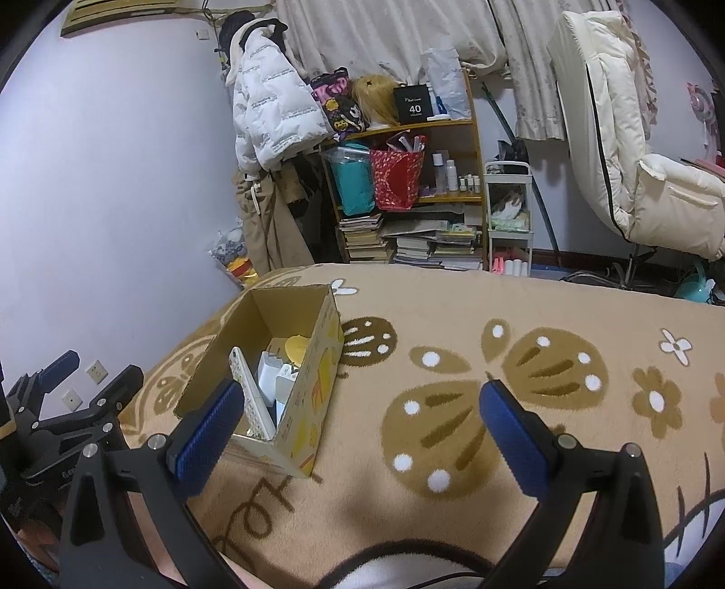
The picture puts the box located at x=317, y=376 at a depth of 317 millimetres.
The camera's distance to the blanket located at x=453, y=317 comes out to 447 millimetres.
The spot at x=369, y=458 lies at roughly 280 millimetres from the camera.
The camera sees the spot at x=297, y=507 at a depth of 239 millimetres.
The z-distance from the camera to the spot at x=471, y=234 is 1104 millimetres.
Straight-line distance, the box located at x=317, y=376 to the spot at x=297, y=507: 159 millimetres.
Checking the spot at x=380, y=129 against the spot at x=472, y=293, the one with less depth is the spot at x=472, y=293.
